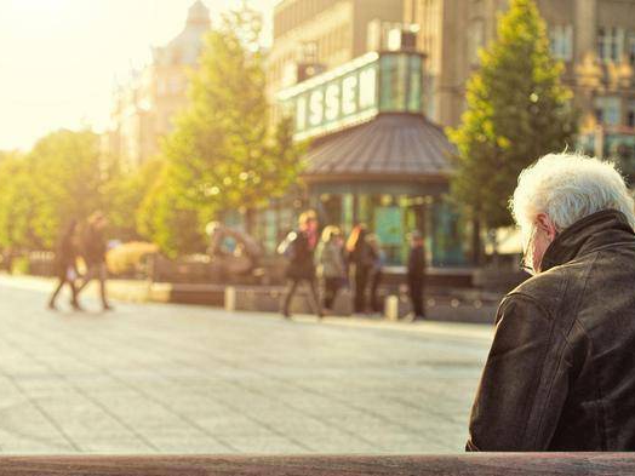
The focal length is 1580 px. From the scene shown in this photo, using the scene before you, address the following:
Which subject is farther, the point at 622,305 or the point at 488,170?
the point at 488,170

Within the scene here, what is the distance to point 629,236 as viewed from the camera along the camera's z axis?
378cm

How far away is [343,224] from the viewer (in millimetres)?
51024

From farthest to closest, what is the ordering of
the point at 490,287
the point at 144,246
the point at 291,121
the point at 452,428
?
the point at 144,246 → the point at 291,121 → the point at 490,287 → the point at 452,428

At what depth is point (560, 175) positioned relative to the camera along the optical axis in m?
3.81

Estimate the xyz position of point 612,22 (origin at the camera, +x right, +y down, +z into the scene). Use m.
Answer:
(14.47, -10.58, 77.35)

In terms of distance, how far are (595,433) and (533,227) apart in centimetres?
64

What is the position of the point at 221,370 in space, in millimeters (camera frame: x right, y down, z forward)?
(-907, 1243, 14906)

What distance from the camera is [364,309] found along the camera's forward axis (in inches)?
1159

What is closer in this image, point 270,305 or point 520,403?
point 520,403

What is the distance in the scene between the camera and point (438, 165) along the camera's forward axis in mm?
50104

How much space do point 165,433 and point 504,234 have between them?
45001 mm

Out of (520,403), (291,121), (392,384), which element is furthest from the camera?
(291,121)

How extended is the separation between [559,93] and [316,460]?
3452cm

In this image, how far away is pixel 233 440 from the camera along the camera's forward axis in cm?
967

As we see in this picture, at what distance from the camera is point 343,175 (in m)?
50.3

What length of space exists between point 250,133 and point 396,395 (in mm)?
30129

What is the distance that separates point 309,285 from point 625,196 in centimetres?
2275

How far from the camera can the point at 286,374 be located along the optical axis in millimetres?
14498

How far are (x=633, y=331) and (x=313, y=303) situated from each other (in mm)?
23713

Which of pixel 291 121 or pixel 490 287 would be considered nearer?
pixel 490 287

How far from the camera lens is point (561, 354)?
343 cm

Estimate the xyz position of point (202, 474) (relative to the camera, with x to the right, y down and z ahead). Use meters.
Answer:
(-0.20, 0.40, 2.71)
